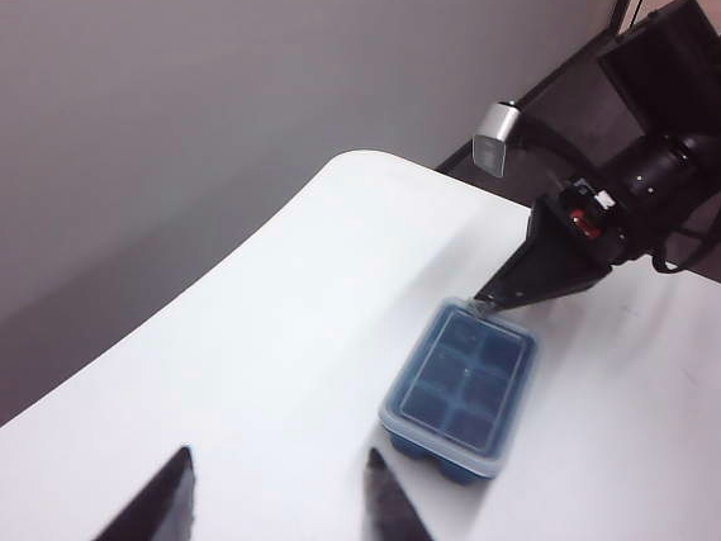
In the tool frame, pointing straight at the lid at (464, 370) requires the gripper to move down.
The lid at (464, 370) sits 26.3 centimetres from the gripper's fingertips.
